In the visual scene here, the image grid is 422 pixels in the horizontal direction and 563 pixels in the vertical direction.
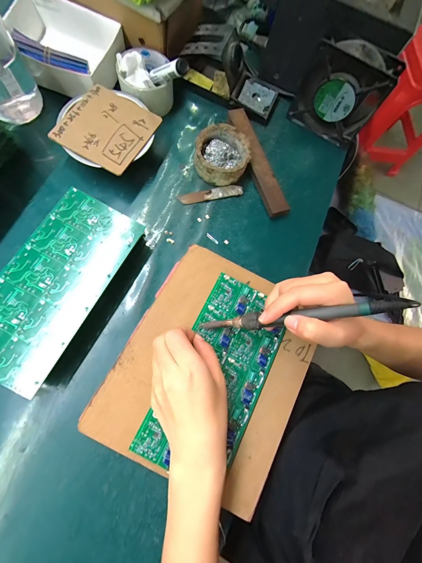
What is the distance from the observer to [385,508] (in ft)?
0.67

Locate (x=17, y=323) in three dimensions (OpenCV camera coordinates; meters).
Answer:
(-0.210, 0.045, 0.268)

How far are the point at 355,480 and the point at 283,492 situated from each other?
0.519ft

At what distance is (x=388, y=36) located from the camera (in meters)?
0.34

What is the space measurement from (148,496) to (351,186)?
3.157ft

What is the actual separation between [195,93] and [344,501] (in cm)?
59.3

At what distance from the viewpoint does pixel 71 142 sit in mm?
333

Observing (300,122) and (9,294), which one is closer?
(9,294)

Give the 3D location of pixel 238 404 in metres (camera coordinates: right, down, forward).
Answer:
(0.032, 0.143, 0.288)

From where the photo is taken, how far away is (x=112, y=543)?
26.8 centimetres

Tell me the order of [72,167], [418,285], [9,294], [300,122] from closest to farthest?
1. [9,294]
2. [72,167]
3. [300,122]
4. [418,285]

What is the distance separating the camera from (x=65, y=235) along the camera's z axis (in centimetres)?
30.0

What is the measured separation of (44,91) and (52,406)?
1.535ft

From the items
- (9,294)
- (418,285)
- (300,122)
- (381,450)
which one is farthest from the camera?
(418,285)

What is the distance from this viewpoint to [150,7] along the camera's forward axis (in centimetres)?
33.9

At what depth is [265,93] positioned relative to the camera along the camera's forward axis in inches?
17.50

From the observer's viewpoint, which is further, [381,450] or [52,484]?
[52,484]

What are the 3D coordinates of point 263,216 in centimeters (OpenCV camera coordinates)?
(8.2, -10.1, 38.8)

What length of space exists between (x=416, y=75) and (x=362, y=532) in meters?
1.85

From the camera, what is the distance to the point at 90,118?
34.7 centimetres

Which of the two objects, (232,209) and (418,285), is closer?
(232,209)

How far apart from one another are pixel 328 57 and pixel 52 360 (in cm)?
53.6

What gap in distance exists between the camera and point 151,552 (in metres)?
0.27
